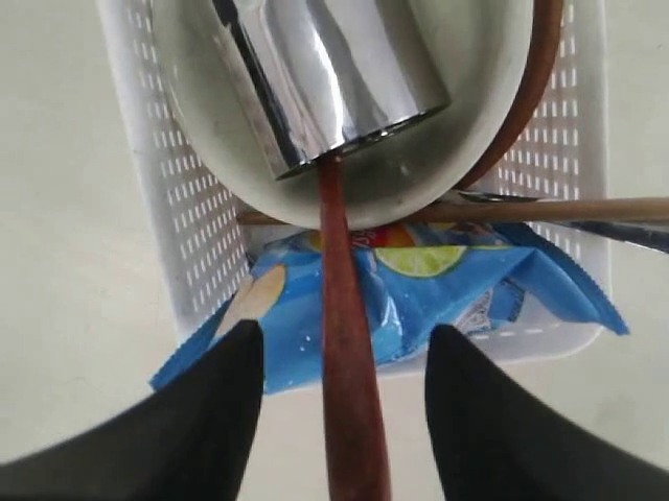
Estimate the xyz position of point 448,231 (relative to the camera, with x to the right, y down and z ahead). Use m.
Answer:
(0.041, 0.001, 0.183)

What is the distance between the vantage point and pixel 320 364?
146 mm

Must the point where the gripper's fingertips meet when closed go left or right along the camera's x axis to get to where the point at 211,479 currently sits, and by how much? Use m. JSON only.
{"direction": "left", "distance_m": 0.021}

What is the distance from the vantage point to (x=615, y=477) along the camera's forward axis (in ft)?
0.201

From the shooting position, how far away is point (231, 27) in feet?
0.515

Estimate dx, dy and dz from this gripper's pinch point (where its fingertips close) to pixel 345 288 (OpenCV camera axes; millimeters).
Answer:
(2, -17, 19)

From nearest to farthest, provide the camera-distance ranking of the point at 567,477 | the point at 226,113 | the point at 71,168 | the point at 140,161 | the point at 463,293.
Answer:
the point at 567,477 < the point at 463,293 < the point at 140,161 < the point at 226,113 < the point at 71,168

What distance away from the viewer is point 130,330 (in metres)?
0.272

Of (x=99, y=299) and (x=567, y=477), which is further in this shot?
(x=99, y=299)

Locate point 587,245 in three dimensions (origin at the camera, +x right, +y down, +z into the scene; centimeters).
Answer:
(8.7, 0.6, 17.8)

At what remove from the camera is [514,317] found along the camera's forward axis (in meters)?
0.165

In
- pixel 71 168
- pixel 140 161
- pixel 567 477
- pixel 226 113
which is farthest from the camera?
pixel 71 168

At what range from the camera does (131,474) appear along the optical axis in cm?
5.9

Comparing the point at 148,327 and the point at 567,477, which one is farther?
the point at 148,327

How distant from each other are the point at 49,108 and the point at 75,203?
47 mm

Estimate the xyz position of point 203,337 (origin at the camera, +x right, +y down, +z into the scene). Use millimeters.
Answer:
(-40, 33, 158)

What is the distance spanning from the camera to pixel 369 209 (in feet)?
0.580

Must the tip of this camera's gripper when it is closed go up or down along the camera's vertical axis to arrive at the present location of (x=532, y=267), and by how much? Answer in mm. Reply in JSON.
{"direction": "up", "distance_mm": 23}

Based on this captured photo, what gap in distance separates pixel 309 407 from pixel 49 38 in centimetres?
22.5

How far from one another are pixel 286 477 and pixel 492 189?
0.631 feet

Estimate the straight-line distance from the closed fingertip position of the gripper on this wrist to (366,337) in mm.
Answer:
14

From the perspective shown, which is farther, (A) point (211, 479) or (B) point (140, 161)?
(B) point (140, 161)

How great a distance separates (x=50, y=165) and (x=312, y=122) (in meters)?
0.168

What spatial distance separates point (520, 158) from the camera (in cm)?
22.4

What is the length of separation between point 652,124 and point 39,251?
1.018 feet

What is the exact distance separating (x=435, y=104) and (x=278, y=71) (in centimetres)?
4.8

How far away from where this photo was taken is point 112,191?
0.257 meters
